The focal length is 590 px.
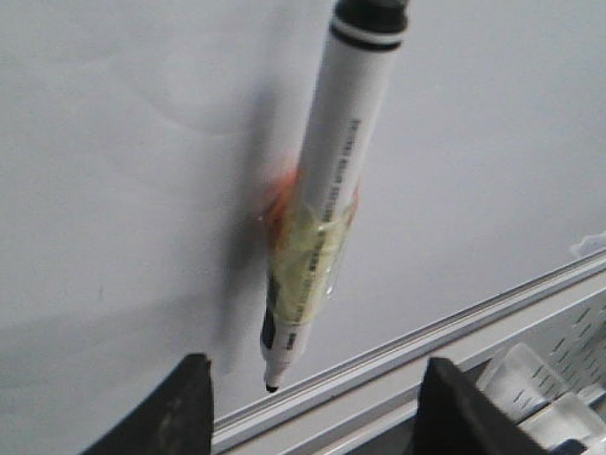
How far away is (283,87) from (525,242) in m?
0.187

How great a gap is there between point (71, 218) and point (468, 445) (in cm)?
9.3

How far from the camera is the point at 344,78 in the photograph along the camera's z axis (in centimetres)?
12.3

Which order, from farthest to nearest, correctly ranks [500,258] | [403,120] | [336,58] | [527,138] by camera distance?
[500,258] → [527,138] → [403,120] → [336,58]

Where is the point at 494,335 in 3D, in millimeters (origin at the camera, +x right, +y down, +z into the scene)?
(120, 68, 373)

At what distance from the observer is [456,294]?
0.920 feet

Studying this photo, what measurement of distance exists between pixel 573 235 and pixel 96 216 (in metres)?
0.263

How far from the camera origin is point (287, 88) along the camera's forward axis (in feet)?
0.459

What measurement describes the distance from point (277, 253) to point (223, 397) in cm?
8.7

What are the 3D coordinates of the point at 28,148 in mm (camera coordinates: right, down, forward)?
(-52, -15, 115)

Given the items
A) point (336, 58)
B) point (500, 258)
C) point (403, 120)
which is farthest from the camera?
point (500, 258)

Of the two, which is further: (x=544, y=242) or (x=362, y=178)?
(x=544, y=242)

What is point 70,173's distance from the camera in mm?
123

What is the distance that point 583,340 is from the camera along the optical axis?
1.882 ft

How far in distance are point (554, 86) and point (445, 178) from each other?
0.048 meters

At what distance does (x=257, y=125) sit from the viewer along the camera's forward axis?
142mm

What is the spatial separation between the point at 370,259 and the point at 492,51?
8.1cm

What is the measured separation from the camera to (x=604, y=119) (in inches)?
9.45

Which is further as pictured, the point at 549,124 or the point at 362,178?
the point at 549,124

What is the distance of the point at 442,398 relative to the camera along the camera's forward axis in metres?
0.099

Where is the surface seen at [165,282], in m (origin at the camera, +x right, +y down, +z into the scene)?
(-0.037, 0.015, 0.162)

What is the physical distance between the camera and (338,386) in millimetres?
268
